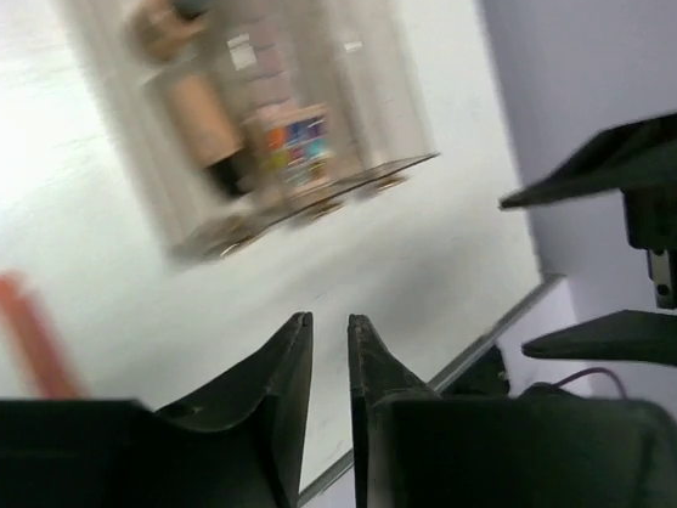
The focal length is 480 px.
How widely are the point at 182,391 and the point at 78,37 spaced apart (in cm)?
25.9

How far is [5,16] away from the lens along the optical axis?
0.30m

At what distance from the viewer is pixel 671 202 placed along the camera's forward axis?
0.695 ft

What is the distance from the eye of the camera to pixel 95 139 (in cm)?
32.8

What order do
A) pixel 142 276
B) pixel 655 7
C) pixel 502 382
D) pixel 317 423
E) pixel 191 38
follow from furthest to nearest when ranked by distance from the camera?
pixel 502 382 → pixel 655 7 → pixel 317 423 → pixel 142 276 → pixel 191 38

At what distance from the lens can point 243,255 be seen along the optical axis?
0.39 m

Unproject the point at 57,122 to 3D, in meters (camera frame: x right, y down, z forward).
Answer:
(-0.183, -0.086, 0.314)

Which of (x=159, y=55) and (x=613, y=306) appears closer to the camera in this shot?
(x=159, y=55)

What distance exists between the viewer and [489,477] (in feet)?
0.10

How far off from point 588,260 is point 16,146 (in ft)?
2.18

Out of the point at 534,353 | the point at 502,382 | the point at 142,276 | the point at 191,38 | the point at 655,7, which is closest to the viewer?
the point at 534,353

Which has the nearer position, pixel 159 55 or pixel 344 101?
pixel 159 55

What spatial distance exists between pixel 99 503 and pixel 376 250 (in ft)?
1.49

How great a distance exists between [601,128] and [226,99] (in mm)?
457

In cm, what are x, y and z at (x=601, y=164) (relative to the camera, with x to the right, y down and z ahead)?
(10.7, -3.6, 19.3)

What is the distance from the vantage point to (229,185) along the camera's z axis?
37.4 cm

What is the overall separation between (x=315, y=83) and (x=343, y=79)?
0.113ft

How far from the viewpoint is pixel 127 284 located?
34.0 centimetres

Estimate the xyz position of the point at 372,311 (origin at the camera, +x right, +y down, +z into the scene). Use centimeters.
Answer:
(3.4, 5.8, 47.8)

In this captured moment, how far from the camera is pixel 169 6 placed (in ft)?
0.98

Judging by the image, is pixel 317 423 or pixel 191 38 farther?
pixel 317 423

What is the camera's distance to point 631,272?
24.57 inches
